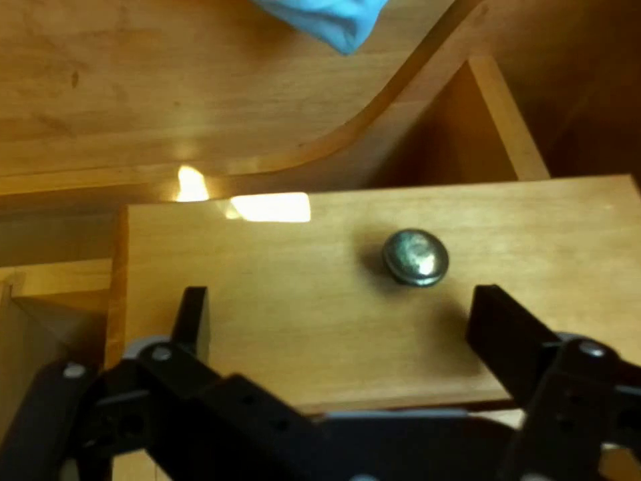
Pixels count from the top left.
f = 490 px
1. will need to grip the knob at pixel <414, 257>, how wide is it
around 2.2 centimeters
